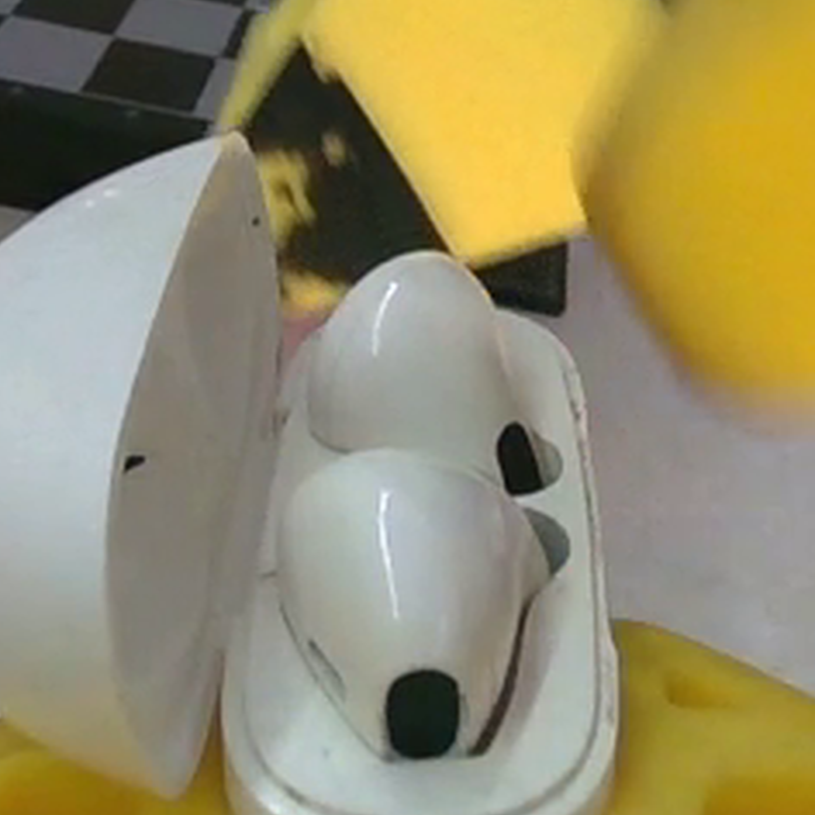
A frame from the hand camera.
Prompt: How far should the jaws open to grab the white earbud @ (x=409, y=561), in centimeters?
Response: 1.3

